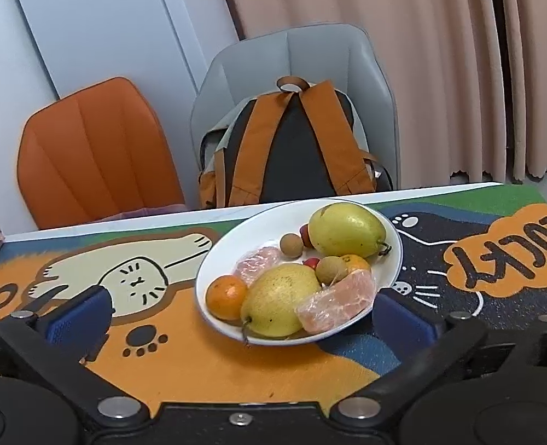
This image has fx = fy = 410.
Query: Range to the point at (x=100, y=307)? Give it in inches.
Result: 4.5
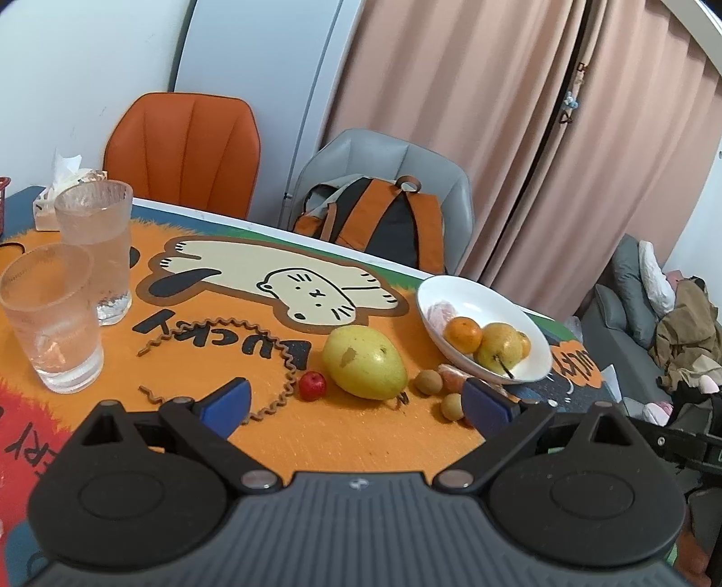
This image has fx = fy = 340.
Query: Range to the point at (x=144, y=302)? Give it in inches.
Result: 11.9
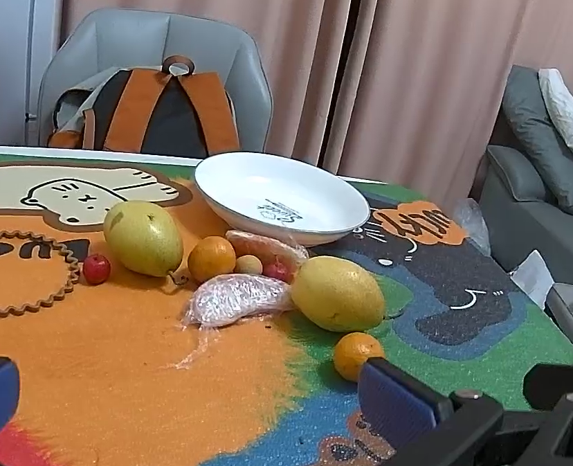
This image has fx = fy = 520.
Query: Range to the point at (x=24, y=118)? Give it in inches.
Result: 44.0
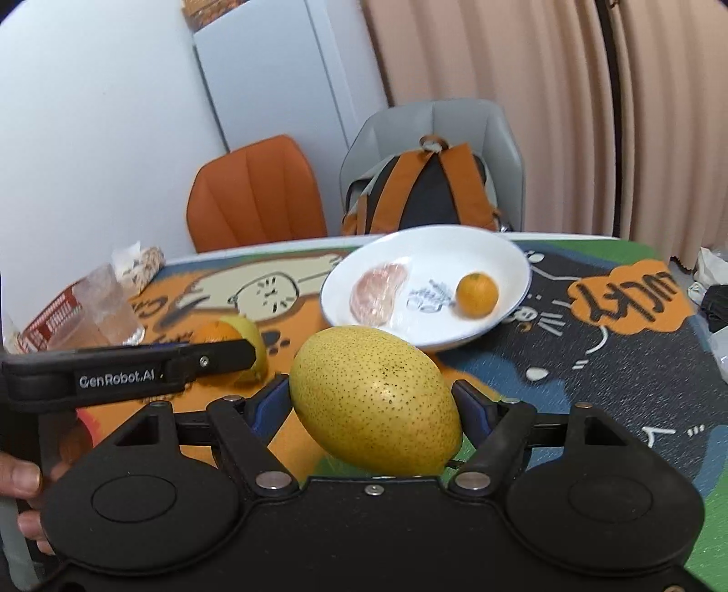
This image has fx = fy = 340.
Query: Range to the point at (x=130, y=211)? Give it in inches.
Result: 31.4
